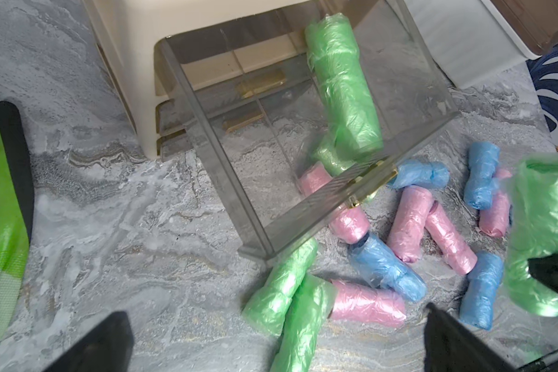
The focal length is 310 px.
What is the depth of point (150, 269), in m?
0.328
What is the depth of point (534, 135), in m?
0.628
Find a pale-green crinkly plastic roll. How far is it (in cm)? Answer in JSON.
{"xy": [549, 186], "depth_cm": 20.7}
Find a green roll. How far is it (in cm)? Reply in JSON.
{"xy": [310, 310], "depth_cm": 33.9}
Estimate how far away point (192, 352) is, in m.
0.323
